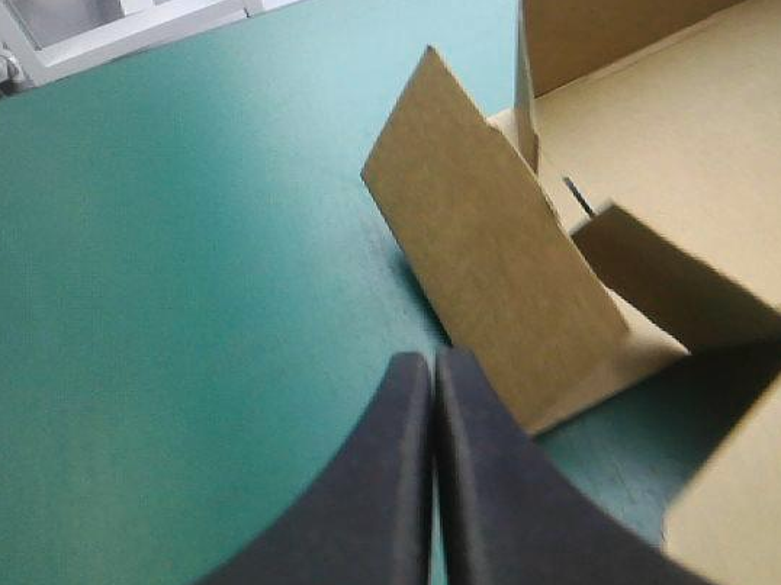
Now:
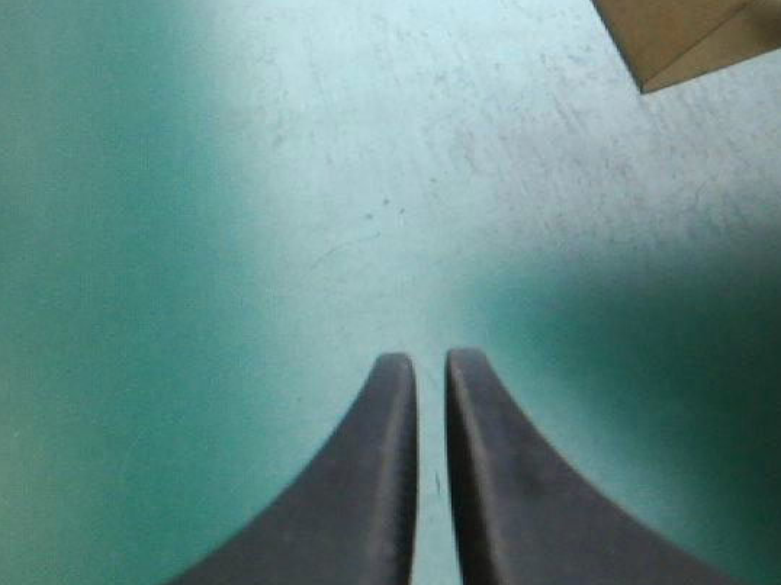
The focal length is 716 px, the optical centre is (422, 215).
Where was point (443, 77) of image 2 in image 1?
hidden
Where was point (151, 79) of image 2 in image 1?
[149, 320]
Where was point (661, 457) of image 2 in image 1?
out of view
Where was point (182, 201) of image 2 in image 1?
[197, 486]
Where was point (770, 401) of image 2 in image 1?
out of view
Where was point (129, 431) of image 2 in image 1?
out of view
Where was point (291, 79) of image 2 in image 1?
[287, 291]
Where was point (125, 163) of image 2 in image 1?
[136, 443]
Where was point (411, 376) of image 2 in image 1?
on the gripper
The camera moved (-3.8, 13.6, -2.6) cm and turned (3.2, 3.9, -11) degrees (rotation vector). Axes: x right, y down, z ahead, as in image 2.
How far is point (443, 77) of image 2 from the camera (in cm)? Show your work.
Match in image 1: hidden, so can't triangulate
Depth by eye ~ 45.3 cm
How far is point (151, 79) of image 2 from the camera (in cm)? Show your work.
Match in image 1: (149, 320)
Lens distortion: small
With the camera's turn undone = (149, 320) rotated by (-3.2, -3.9, 11) degrees = (70, 304)
Shift in y = 304 - 79 = 225 px
Pixels from centre = 304 - 215 = 89 px
Depth = (focal length * move down - pixels from centre * move ahead) / shift = (716 * 13.6 - 89 * (-2.6)) / 225 = (9737.6 - (-231.4)) / 225 = 9969 / 225 = 44.3 cm
